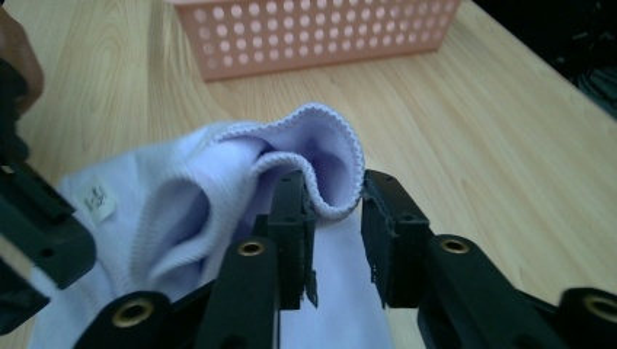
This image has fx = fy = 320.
So how far away from us is the garment seen at [181, 189] in this picture?
The depth is 12.1 cm.
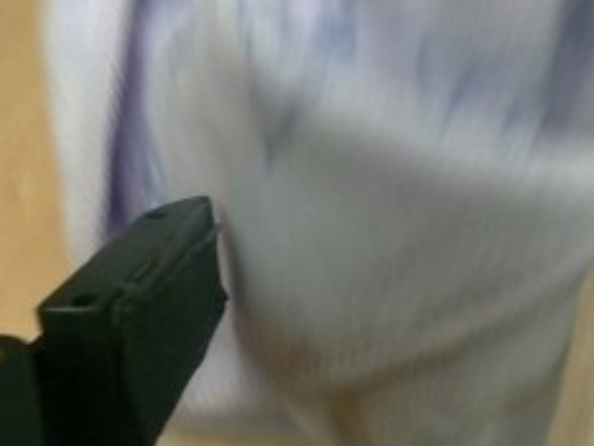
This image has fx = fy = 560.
So how far away from us is the spot at [172, 291] in this picture?
The depth is 8.7 cm.
